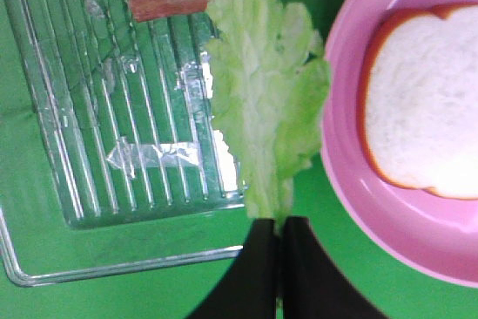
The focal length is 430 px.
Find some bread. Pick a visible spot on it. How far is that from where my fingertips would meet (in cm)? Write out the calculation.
Where the fingertips would meet: pixel (276, 249), depth ≈ 12.1 cm
Bread: pixel (457, 111), depth ≈ 21.8 cm
Forward = object depth − fingertip depth = 21.8 − 12.1 = 9.7 cm
Right of the fingertips ≈ 9.1 cm
Down from the fingertips ≈ -4.4 cm
Distance = √(forward² + right² + down²) = √(9.7² + 9.1² + (-4.4)²) = 14.0 cm
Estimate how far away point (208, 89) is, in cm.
24.2
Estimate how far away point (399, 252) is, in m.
0.234
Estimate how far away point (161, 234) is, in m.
0.266
